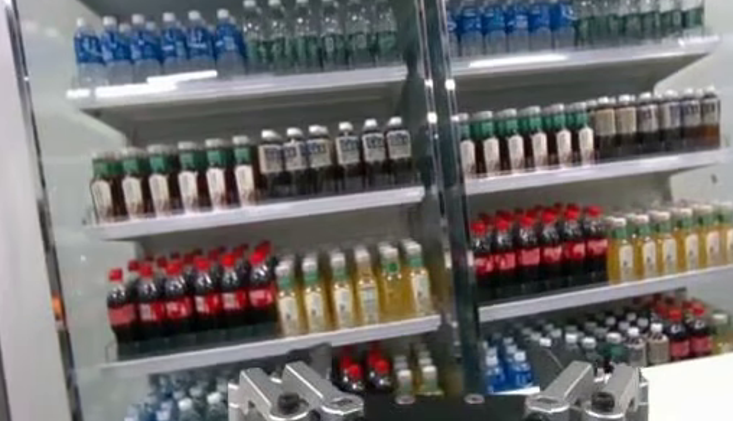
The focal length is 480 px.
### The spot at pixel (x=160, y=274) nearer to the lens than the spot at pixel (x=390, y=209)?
Yes.

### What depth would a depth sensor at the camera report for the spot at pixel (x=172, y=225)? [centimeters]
128 cm.

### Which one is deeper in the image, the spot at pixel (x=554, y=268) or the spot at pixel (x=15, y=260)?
The spot at pixel (x=15, y=260).

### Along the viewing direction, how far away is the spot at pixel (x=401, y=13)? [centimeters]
128 cm.

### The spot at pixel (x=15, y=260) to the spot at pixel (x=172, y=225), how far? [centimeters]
98 cm.

